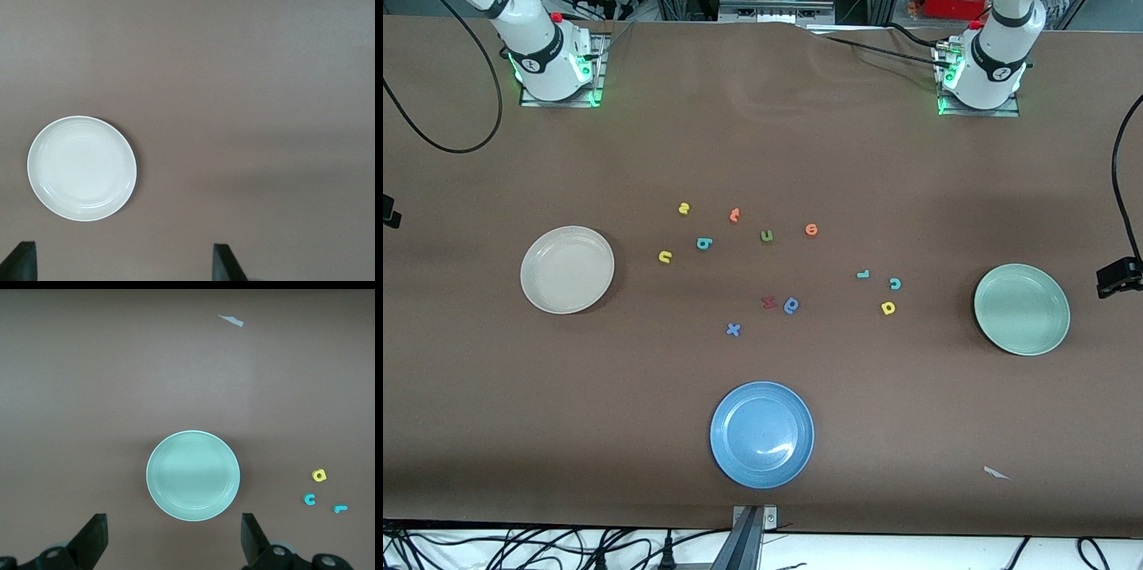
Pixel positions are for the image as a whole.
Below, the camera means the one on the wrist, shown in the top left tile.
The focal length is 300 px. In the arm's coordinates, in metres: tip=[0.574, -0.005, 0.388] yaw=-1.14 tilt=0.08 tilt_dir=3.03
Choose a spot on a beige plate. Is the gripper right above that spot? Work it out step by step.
Beige plate: pixel (81, 168)
Going straight down, the gripper lands at: (147, 134)
Gap right in the picture ≈ -0.124 m
Gap up in the picture ≈ -0.063 m
Picture right, in the arm's axes = (cos(yaw), sin(yaw)) = (cos(-1.14), sin(-1.14)) = (0.418, -0.909)
Picture up, in the arm's axes = (-sin(yaw), cos(yaw)) = (0.909, 0.418)
Move = gap right * picture right + gap up * picture up = -0.124 * (0.418, -0.909) + (-0.063) * (0.909, 0.418) = (-0.109, 0.086) m
Goal = tip + move = (0.574, -0.005) + (-0.109, 0.086) = (0.465, 0.081) m
Length of the move = sqrt((-0.109)^2 + 0.086^2) = 0.139 m
Lined up (within 0.02 m)? 0.139 >= 0.02, so no
